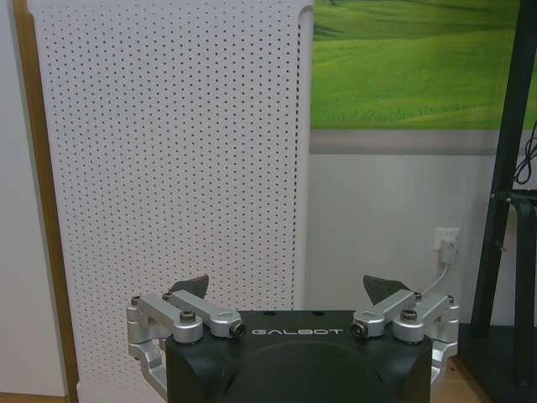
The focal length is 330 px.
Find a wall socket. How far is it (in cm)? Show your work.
Position in the image: (448, 234)
Endpoints: (435, 239), (458, 239)
Span in the image = 458 - 435 = 23 px
True span ≈ 7.9 cm
Distance from the camera = focal length · true span / span in the image = 330 · 7.9 / 23 = 113.3 cm
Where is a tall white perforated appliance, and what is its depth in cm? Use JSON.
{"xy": [178, 98], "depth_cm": 64.8}
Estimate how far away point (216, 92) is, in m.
0.639
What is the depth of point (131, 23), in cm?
62.4
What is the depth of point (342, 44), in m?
1.077
